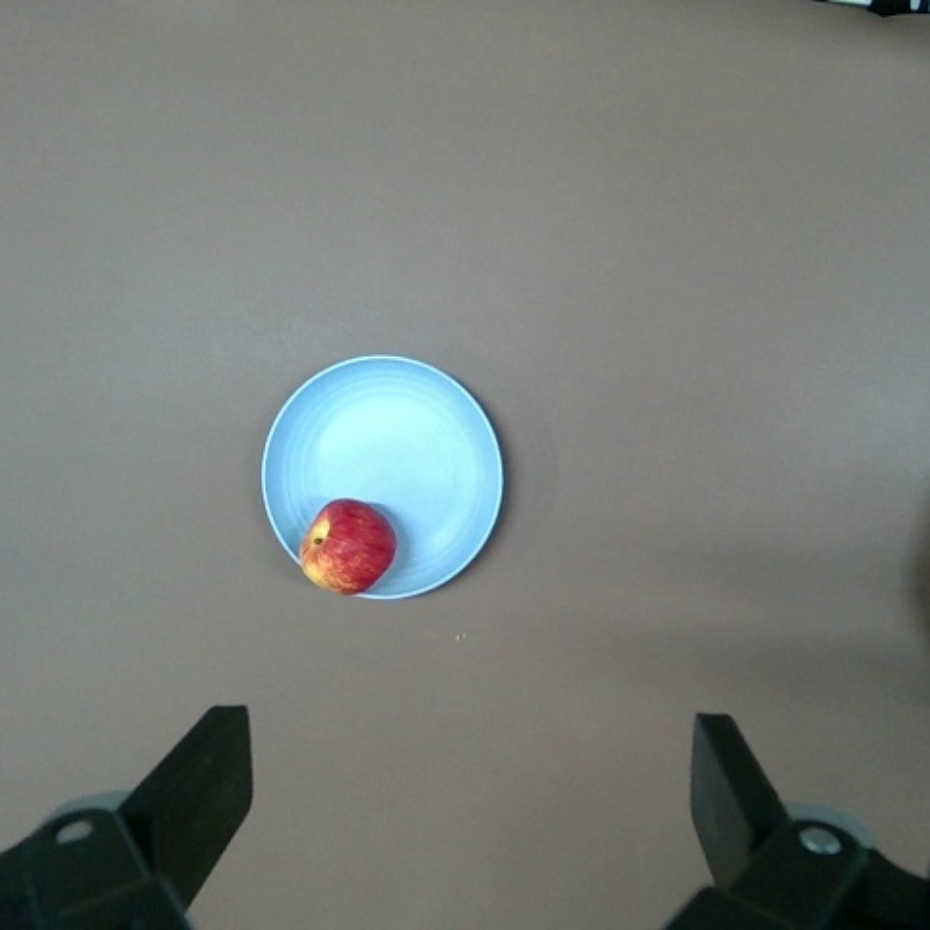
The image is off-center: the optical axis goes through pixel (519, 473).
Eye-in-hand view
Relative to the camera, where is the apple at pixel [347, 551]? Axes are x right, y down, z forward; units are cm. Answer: [-13.2, 6.0, 57.8]
